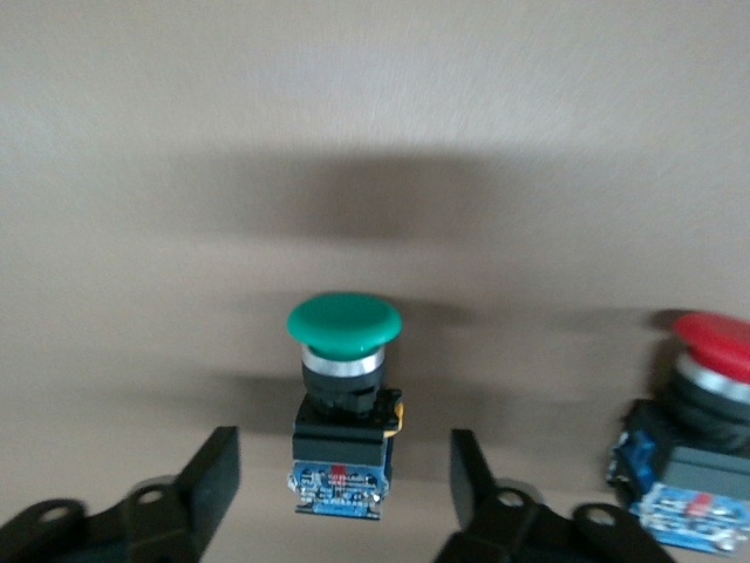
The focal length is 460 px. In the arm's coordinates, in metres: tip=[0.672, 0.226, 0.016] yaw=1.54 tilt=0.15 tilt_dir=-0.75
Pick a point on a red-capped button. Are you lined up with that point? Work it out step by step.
Red-capped button: at (717, 339)
Spot straight below the gripper: (348, 448)
Gap right in the image ≈ 0.121 m
Gap up in the image ≈ 0.044 m
Image right, in the arm's axes = (cos(yaw), sin(yaw)) = (cos(1.54), sin(1.54)) = (0.031, 1.000)
Image up, in the arm's axes = (-sin(yaw), cos(yaw)) = (-1.000, 0.031)
Move = gap right * image right + gap up * image up = 0.121 * (0.031, 1.000) + 0.044 * (-1.000, 0.031) = (-0.040, 0.122) m
Goal = tip + move = (0.672, 0.226) + (-0.040, 0.122) = (0.632, 0.348) m
Length of the move = sqrt((-0.040)^2 + 0.122^2) = 0.128 m
Lined up (within 0.02 m)? 0.128 >= 0.02, so no
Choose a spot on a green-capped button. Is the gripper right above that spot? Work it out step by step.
Green-capped button: at (342, 327)
Spot straight below the gripper: (348, 448)
Gap right in the image ≈ 0.000 m
Gap up in the image ≈ 0.047 m
Image right, in the arm's axes = (cos(yaw), sin(yaw)) = (cos(1.54), sin(1.54)) = (0.031, 1.000)
Image up, in the arm's axes = (-sin(yaw), cos(yaw)) = (-1.000, 0.031)
Move = gap right * image right + gap up * image up = 0.000 * (0.031, 1.000) + 0.047 * (-1.000, 0.031) = (-0.047, 0.001) m
Goal = tip + move = (0.672, 0.226) + (-0.047, 0.001) = (0.625, 0.227) m
Length of the move = sqrt((-0.047)^2 + 0.001^2) = 0.047 m
Lined up (within 0.02 m)? 0.047 >= 0.02, so no
